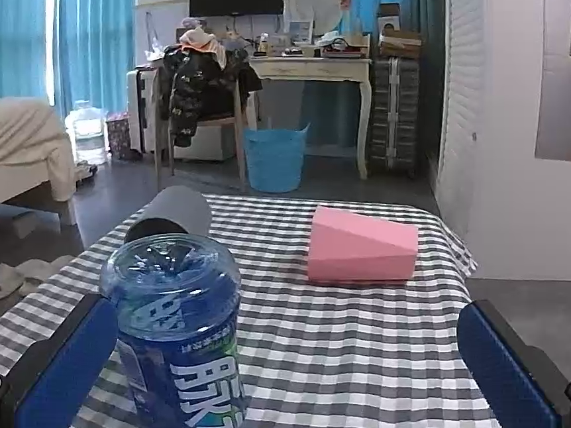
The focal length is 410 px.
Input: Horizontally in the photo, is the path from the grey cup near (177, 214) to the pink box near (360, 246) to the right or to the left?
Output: right
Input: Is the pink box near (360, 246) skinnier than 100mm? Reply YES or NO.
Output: YES
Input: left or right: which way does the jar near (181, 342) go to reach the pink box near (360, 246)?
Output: right
